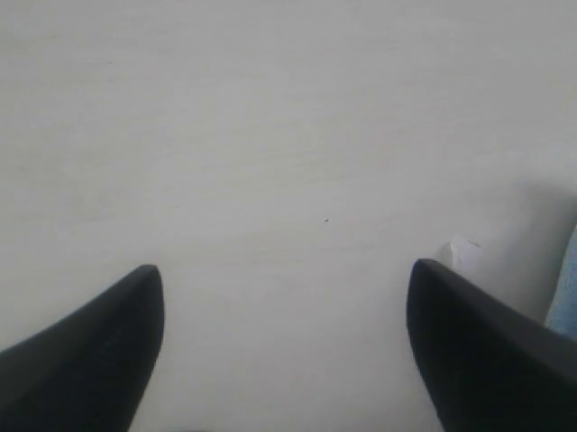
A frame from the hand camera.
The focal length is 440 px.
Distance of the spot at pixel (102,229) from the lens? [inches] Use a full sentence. The depth of the spot at pixel (102,229) is 9.1 inches.
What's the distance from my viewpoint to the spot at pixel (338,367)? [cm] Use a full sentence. The camera is separated from the spot at pixel (338,367) by 22.6 centimeters.
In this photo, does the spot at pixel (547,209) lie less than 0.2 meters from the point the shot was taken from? Nope
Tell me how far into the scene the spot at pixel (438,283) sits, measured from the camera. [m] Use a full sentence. The spot at pixel (438,283) lies at roughly 0.102 meters from the camera.
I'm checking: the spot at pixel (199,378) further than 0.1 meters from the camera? Yep
